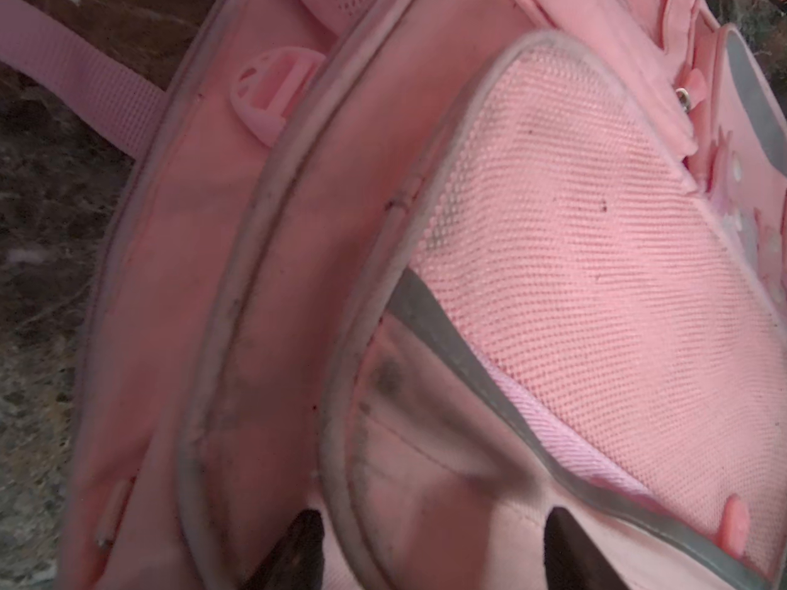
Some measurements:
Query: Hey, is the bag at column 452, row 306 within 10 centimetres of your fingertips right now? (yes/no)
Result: Yes
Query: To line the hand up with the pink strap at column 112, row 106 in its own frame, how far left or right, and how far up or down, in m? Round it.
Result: Move 0.11 metres to the left and 0.07 metres up.
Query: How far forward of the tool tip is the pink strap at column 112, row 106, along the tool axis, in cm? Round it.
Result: 9 centimetres forward.
